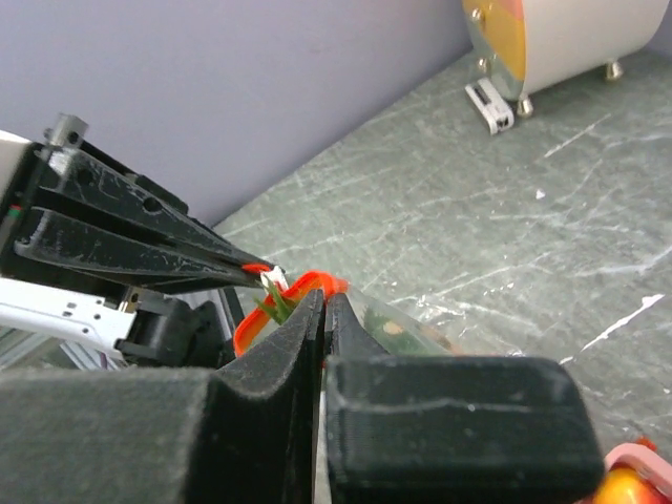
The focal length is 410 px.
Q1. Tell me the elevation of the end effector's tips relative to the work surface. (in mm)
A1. 350 mm

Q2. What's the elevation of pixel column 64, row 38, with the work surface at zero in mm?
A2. 343 mm

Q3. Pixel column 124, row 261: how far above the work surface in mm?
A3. 357 mm

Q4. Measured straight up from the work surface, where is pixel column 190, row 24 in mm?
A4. 276 mm

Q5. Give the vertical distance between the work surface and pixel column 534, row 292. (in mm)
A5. 0 mm

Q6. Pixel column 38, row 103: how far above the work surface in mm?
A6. 304 mm

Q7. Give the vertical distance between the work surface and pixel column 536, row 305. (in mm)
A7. 0 mm

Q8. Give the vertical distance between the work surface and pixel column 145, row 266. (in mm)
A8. 347 mm

